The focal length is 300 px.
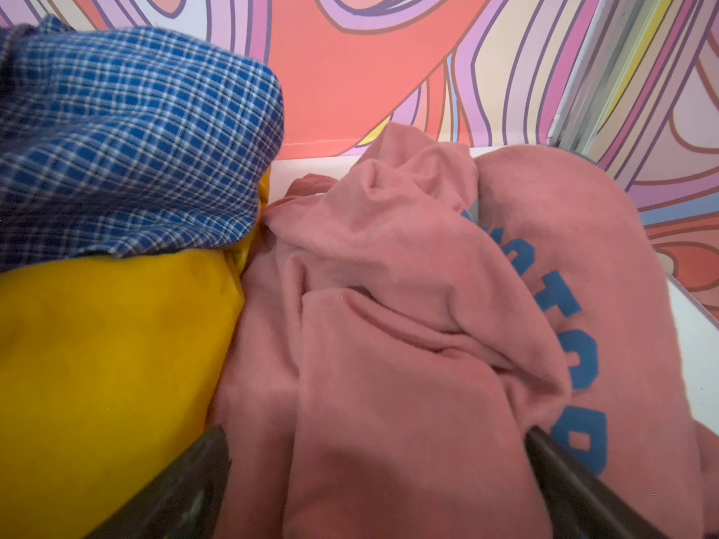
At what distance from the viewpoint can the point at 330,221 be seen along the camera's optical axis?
148mm

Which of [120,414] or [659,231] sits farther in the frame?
[659,231]

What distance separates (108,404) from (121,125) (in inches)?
3.63

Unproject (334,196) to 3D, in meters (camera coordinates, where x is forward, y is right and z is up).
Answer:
(0.152, -0.013, 0.034)

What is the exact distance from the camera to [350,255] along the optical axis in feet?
0.435

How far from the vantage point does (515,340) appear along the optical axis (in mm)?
105

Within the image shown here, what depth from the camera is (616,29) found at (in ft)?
1.009

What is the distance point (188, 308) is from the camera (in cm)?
12.9

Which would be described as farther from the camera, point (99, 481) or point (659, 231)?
point (659, 231)

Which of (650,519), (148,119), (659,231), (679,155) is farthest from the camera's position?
(659,231)

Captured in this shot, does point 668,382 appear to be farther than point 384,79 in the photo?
No

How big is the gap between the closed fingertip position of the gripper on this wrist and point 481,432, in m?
0.035

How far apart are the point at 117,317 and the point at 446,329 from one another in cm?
11.9

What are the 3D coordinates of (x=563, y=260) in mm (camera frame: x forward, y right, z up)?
(119, 83, 3)

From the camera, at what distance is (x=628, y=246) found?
118mm

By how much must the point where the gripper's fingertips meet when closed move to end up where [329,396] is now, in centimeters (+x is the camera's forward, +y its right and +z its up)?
(1.0, -1.2, 0.9)

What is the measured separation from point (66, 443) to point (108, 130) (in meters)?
0.098

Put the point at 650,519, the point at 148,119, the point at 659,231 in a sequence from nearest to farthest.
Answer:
the point at 650,519 < the point at 148,119 < the point at 659,231

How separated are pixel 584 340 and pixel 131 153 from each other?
0.177 meters

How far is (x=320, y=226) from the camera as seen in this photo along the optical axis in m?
0.151

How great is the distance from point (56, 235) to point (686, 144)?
1.475 feet

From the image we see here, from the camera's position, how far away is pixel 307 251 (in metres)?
0.156

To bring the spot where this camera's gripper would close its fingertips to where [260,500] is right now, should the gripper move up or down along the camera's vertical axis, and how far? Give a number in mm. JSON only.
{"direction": "down", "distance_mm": 27}

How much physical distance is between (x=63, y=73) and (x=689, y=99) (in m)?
0.443

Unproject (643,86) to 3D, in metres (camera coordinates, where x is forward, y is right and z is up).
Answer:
(0.303, 0.295, 0.178)

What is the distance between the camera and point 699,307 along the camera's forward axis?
0.673 feet

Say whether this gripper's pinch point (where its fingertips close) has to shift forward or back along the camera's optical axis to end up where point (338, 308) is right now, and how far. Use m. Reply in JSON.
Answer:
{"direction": "forward", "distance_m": 0.025}
